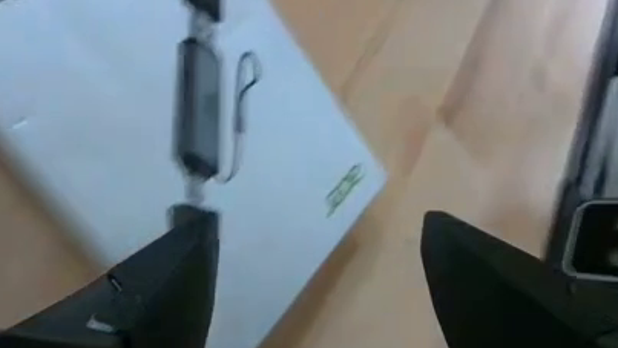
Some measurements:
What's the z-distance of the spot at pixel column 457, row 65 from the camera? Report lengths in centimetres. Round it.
23
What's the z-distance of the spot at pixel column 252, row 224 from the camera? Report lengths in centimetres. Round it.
13
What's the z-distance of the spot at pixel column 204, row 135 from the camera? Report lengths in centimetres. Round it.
13
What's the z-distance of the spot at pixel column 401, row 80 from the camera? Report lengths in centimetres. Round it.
21
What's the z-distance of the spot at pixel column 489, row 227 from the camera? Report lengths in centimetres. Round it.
23
